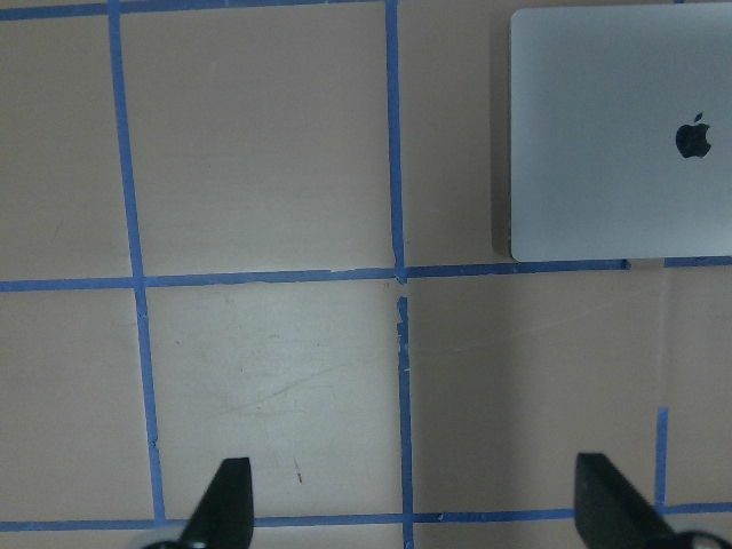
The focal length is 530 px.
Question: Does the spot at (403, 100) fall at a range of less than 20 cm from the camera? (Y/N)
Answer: N.

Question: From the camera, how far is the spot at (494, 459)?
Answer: 50.5 cm.

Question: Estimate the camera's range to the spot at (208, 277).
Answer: 48.6 cm.

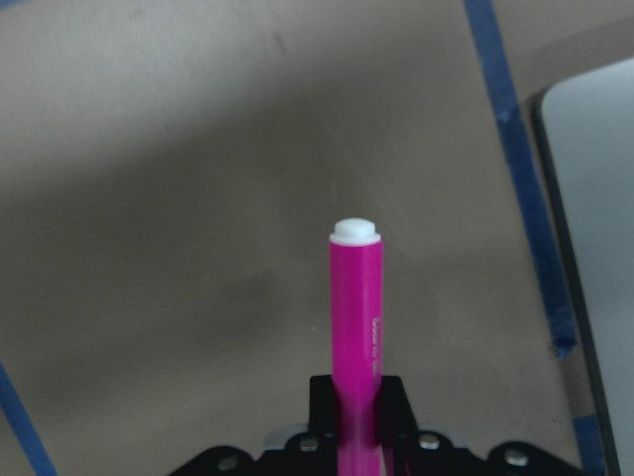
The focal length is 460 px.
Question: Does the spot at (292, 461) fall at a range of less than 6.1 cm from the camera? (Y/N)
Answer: N.

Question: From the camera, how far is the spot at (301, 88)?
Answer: 17.5 cm.

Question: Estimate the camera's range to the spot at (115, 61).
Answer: 17.5 cm.

